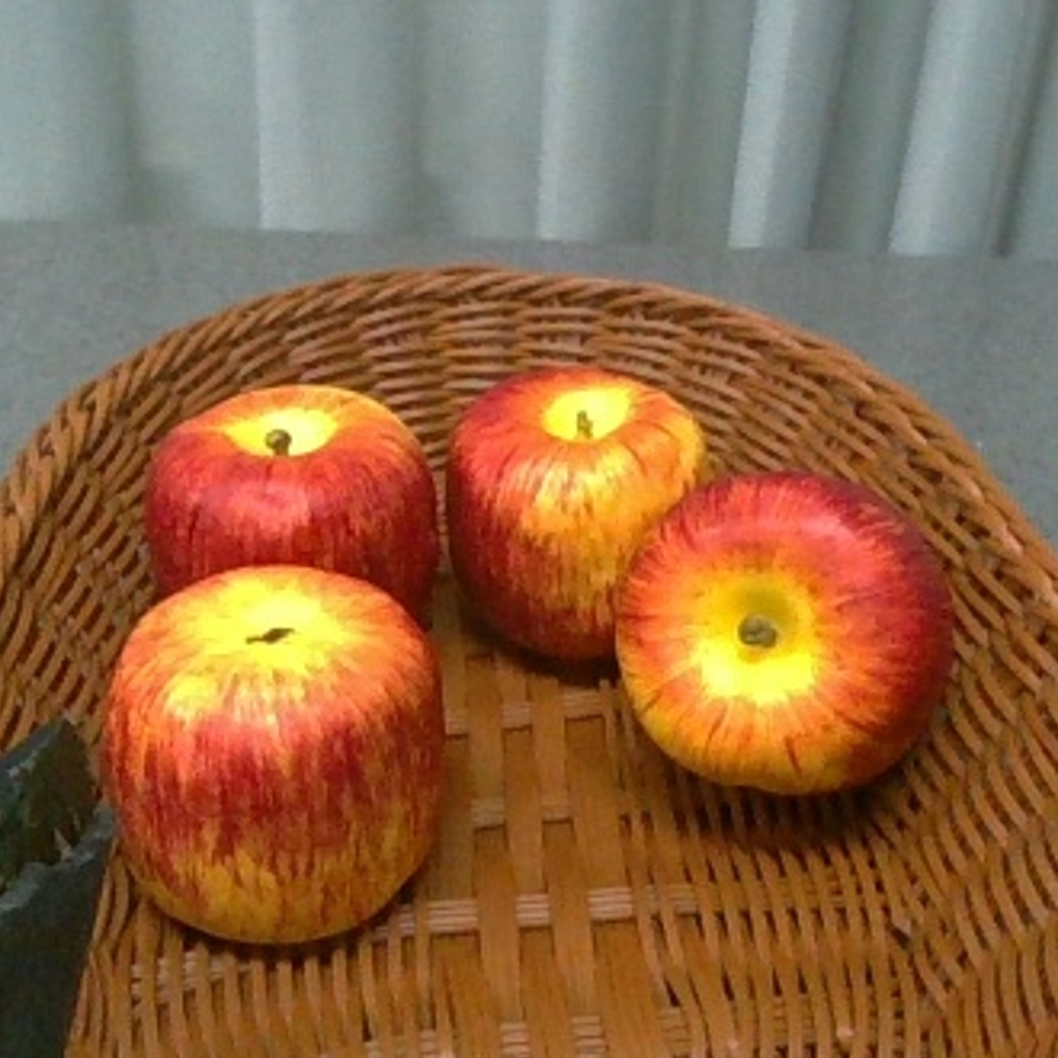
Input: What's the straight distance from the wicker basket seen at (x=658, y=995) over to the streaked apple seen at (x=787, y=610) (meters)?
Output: Roughly 0.080 m in a straight line.
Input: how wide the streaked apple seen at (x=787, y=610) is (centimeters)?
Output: Around 6.8 cm, I'd say.
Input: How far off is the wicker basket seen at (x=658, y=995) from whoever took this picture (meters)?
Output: Approximately 0.251 m.
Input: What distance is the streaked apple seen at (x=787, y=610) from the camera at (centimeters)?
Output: It's 26.0 cm away.
